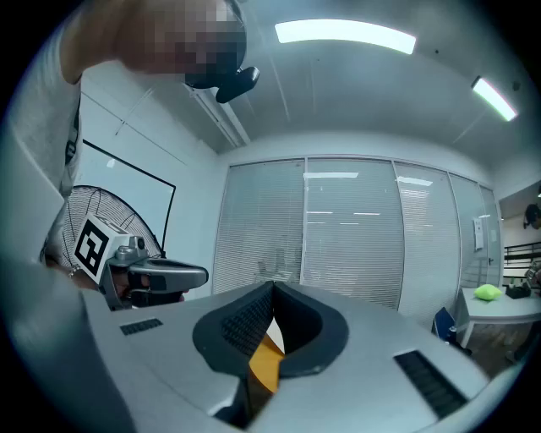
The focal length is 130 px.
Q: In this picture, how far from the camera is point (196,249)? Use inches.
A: approximately 64.6 in
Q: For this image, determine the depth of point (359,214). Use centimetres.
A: approximately 130.3 cm
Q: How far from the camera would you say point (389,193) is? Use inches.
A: approximately 49.4 in
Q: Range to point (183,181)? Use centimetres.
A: approximately 152.1 cm
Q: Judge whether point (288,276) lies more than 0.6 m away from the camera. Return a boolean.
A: true
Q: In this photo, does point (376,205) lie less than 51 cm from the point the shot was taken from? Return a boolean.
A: false
